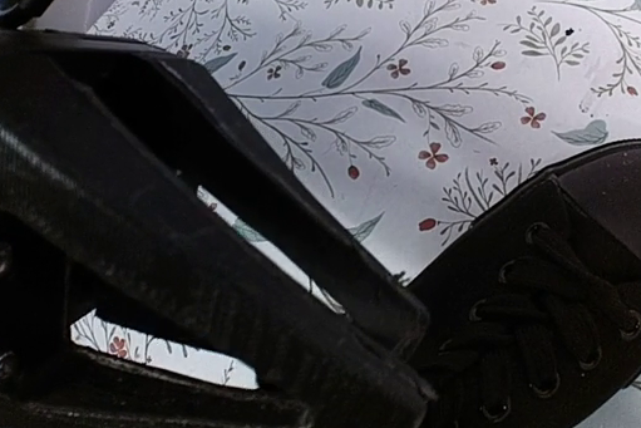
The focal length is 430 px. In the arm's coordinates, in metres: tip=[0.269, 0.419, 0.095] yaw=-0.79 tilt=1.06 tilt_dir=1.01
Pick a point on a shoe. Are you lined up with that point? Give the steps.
Shoe: at (568, 283)
Spot straight below the gripper: (404, 381)
Error right in the picture: about 0.066 m
Error up in the picture: about 0.019 m
Picture right, in the arm's axes = (cos(yaw), sin(yaw)) = (cos(-0.79), sin(-0.79)) = (0.704, -0.710)
Picture up, in the arm's axes = (-sin(yaw), cos(yaw)) = (0.710, 0.704)
Move = error right * picture right + error up * picture up = 0.066 * (0.704, -0.710) + 0.019 * (0.710, 0.704) = (0.060, -0.033) m
New position = tip + move = (0.269, 0.419) + (0.060, -0.033) = (0.329, 0.386) m
Distance to move = sqrt(0.060^2 + (-0.033)^2) = 0.068 m
Lined up (within 0.02 m)? 0.068 >= 0.02, so no
